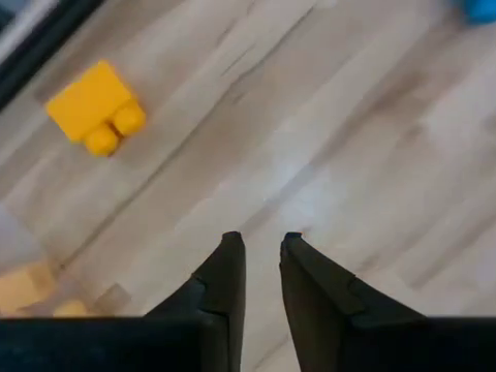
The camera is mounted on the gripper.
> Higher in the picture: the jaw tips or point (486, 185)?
point (486, 185)
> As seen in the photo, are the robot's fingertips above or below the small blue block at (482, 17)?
below
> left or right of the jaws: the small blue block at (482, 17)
right
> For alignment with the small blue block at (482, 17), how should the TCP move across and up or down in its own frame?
right: 20 centimetres / up: 10 centimetres
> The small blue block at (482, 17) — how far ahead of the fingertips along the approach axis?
22 centimetres
